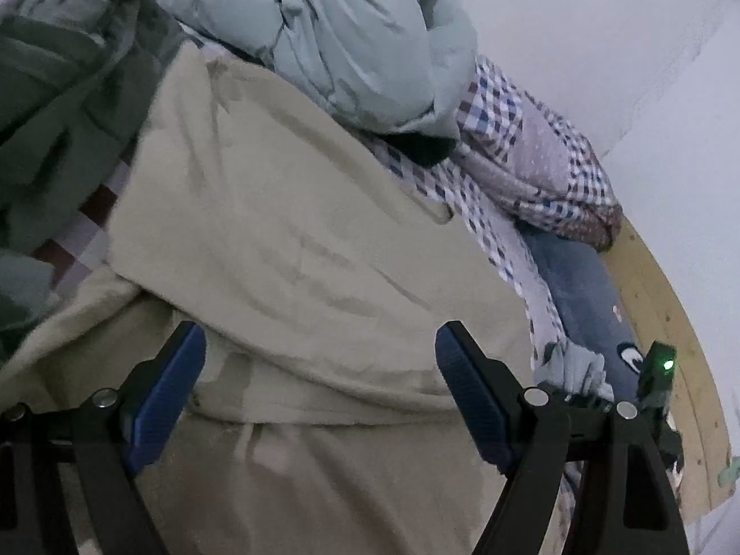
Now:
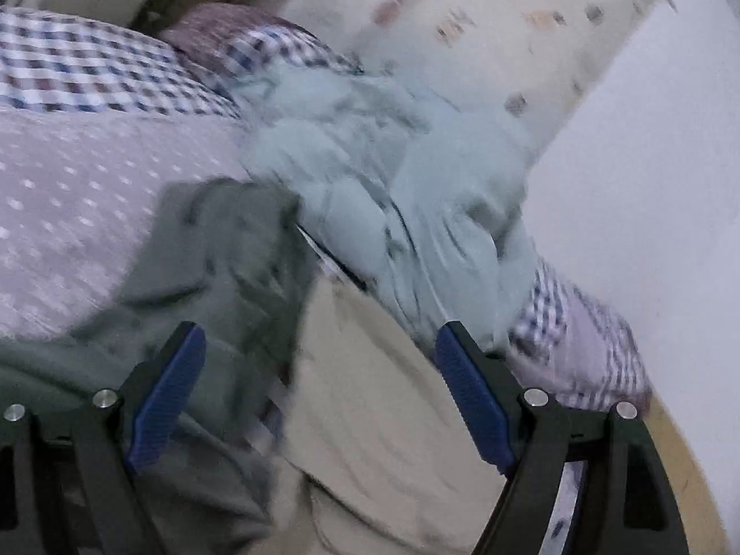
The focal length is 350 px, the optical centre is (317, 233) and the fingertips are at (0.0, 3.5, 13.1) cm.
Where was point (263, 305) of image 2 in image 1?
[55, 47]
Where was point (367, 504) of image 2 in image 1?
[268, 329]
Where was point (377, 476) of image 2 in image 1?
[289, 284]
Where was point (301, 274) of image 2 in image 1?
[161, 47]
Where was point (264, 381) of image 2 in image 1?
[94, 163]
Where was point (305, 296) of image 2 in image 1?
[165, 67]
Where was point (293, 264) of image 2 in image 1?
[147, 36]
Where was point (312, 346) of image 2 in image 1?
[168, 114]
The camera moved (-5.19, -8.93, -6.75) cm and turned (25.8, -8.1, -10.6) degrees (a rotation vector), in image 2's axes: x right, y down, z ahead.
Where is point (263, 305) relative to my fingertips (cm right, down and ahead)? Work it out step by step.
Match in image 1: (55, 47)
Lens distortion: too large to triangulate
Estimated depth ~ 21.3 cm
Right of the camera = (x - centre x) * depth / focal length = (263 - 317) * 21.3 / 350 = -3.3 cm
Down from the camera = (y - centre y) * depth / focal length = (305 - 233) * 21.3 / 350 = 4.4 cm
Offset = (right, down, depth) - fingertips = (-3.3, 4.4, 21.3) - (0.0, 3.5, 13.1) = (-3.3, 0.9, 8.2) cm
Between the fingers? no
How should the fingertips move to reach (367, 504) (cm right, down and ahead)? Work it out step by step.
Match in image 1: (268, 329)
Lens distortion: too large to triangulate
Estimated depth ~ 20.3 cm
Right of the camera ~ 3.8 cm
Down from the camera ~ 20.4 cm
Offset = (right, down, depth) - fingertips = (3.8, 20.4, 20.3) - (0.0, 3.5, 13.1) = (3.8, 16.9, 7.2) cm
Between the fingers? no
